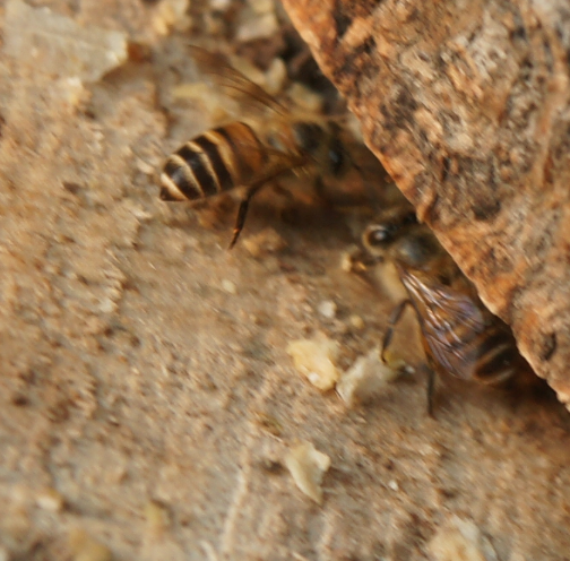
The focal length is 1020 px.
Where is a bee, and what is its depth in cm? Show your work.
Pixel: (441, 307)
Opposite edges: (382, 218), (495, 383)
Span in pixels = sqrt((495 - 382)^2 + (383 - 218)^2) = 200 px
Physical span: about 1.2 cm
Distance from the camera = focal length * physical span / span in pixels = 1020 * 1.2 / 200 = 6.1 cm
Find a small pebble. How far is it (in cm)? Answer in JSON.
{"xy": [308, 468], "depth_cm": 5.5}
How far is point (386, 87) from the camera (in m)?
0.057
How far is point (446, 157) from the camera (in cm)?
5.6
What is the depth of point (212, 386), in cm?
5.6
